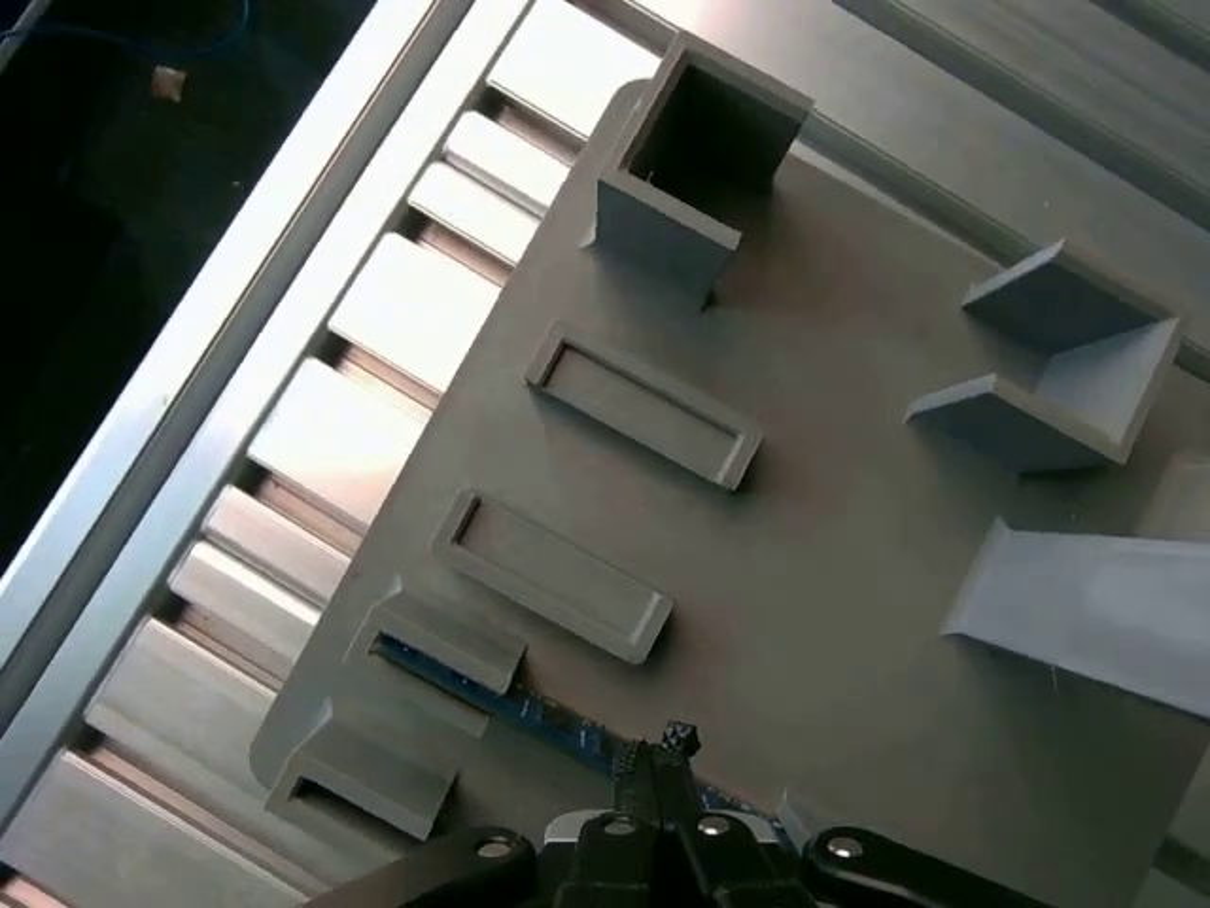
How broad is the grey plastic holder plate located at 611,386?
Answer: Something like 1.7 cm.
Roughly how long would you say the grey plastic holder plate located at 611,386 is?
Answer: 5.7 cm or so.
